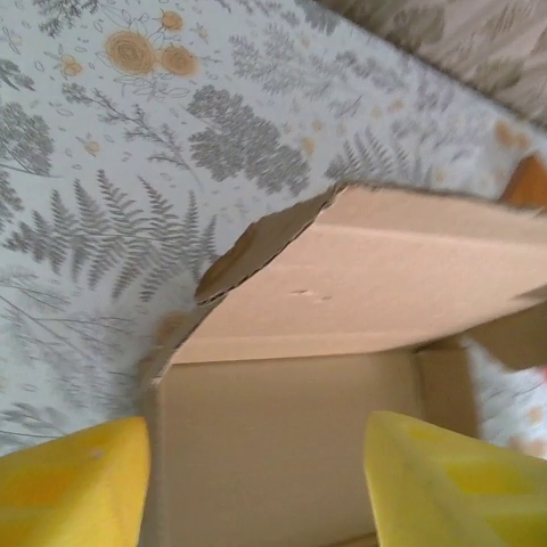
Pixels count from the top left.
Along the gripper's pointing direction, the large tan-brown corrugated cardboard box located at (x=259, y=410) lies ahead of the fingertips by 20 cm.
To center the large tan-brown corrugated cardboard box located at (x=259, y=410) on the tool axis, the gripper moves 1 cm to the right and 18 cm down.
